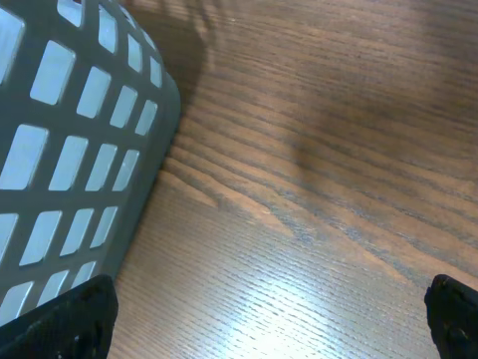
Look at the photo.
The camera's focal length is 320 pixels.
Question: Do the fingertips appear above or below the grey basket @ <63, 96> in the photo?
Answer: The fingertips appear below the grey basket @ <63, 96> in the photo.

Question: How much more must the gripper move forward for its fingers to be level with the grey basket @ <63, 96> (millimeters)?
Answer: Approximately 59 mm.

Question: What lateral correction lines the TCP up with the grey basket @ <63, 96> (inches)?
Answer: About 3.2 in to the left.

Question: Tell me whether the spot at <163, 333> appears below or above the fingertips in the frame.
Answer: In the frame, the spot at <163, 333> is below the fingertips.

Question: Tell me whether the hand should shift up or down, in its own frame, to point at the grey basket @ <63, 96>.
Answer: Shift up.

